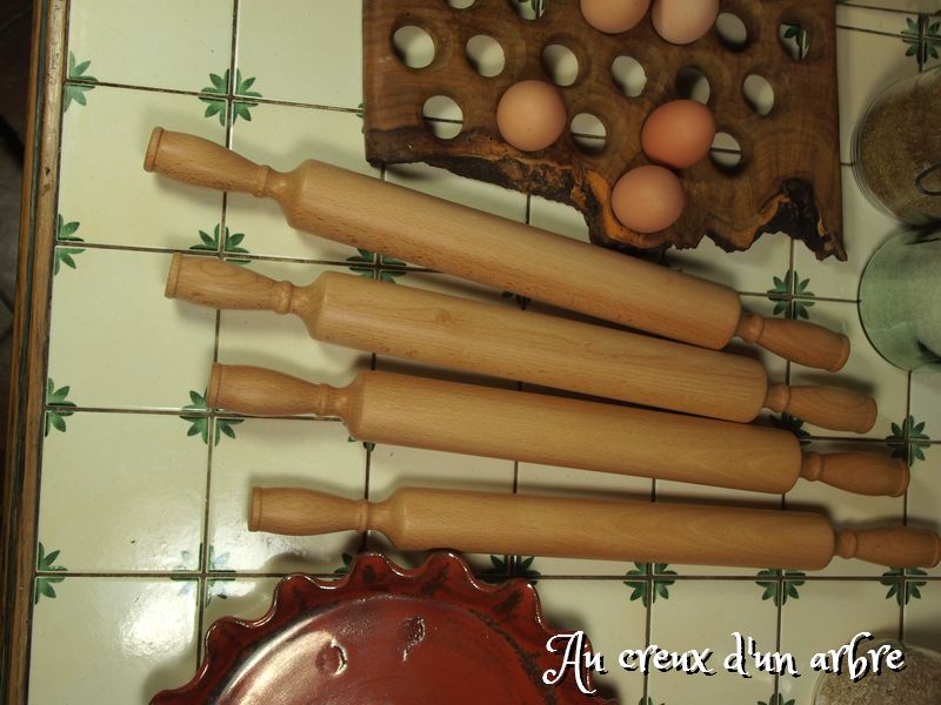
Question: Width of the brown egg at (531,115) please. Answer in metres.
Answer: 0.045 m

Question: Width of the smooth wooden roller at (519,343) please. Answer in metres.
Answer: 0.041 m

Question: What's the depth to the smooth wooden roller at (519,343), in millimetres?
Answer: 780 mm

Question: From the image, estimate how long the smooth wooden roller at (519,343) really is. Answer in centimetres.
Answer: 44.1 cm

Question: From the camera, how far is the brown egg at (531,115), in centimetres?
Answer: 79.9 cm

